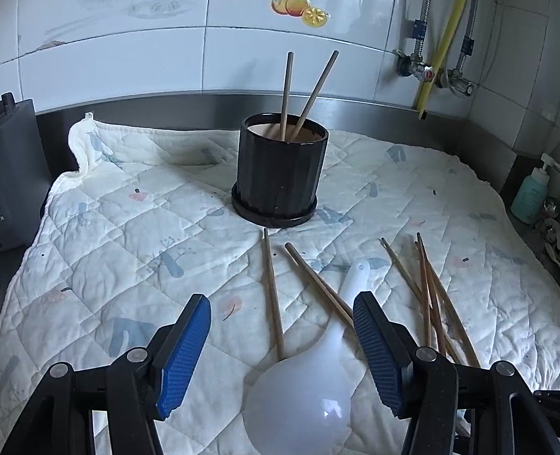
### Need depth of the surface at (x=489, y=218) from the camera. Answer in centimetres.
Depth: 43.0cm.

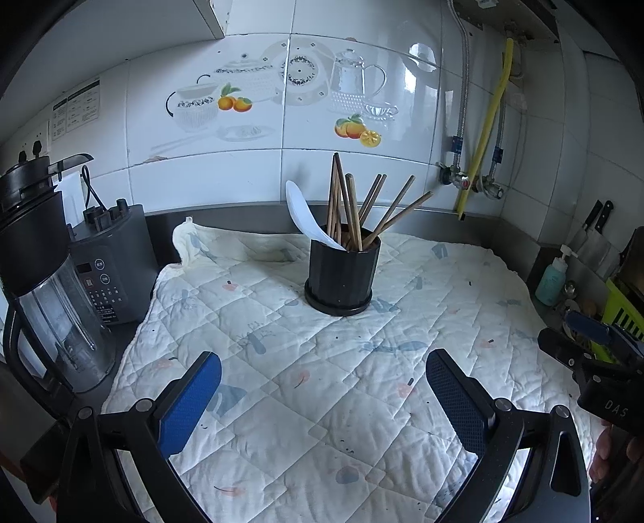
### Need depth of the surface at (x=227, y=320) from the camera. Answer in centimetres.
Depth: 34.1cm.

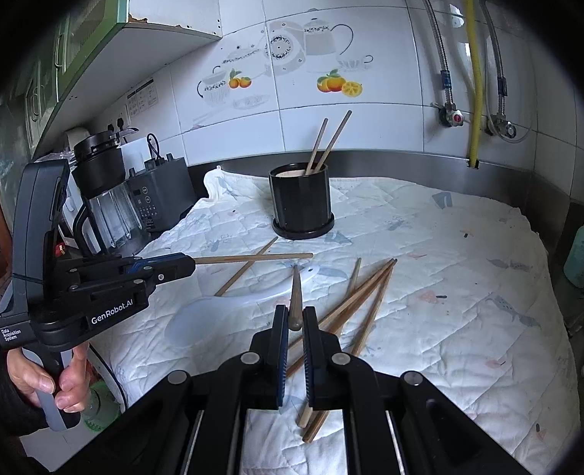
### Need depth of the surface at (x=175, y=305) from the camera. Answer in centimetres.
Depth: 28.6cm.

